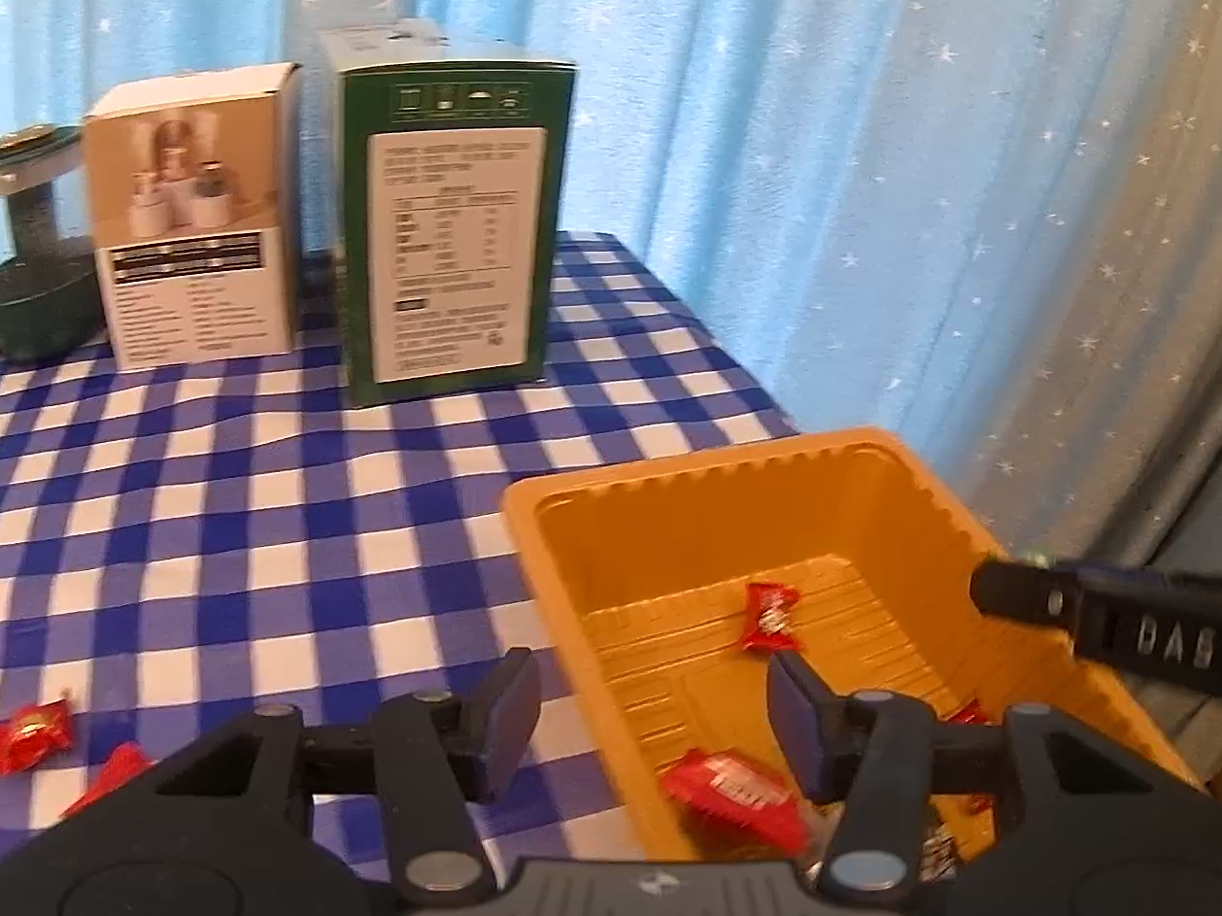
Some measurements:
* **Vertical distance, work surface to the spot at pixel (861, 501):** 3.4 centimetres
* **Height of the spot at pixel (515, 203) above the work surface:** 12.2 centimetres
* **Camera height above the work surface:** 26.4 centimetres
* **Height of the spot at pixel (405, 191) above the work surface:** 13.3 centimetres
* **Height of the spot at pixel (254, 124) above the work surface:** 15.7 centimetres
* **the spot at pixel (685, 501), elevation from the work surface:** 4.9 centimetres
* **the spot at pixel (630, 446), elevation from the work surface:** 0.0 centimetres
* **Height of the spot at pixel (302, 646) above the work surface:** 0.0 centimetres
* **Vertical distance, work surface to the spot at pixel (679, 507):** 4.6 centimetres
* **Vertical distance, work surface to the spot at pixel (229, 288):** 4.9 centimetres
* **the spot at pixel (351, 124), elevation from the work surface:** 17.2 centimetres
